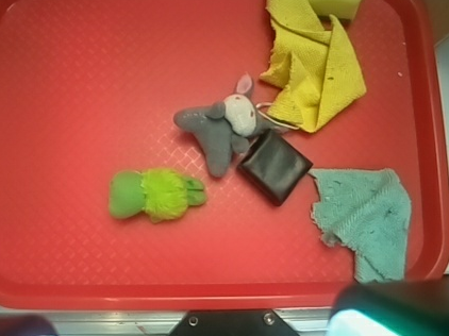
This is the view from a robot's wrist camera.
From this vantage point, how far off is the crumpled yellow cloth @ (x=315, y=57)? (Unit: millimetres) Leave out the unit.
289
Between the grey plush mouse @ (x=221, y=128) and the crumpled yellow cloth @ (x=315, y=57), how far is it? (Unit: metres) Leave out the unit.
0.103
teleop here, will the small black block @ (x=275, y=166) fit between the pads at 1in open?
no
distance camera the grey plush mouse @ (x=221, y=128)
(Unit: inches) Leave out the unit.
10.8
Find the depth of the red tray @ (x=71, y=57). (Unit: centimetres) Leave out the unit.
31.1
